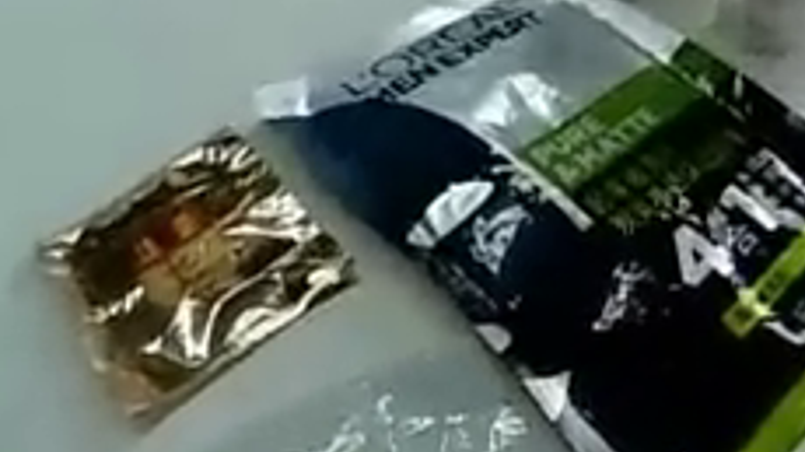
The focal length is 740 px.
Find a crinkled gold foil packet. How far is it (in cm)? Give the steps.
Position in the image: (201, 257)
Endpoints: (89, 338), (295, 200)
Size in pixels = √((295 − 89)² + (338 − 200)²) = 248 px
Physical size ≈ 6.1 cm
Depth = focal length × physical size / size in pixels = 740 × 6.1 / 248 = 18.2 cm
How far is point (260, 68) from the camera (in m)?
0.218
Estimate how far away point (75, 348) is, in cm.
16.2
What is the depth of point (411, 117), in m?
0.194
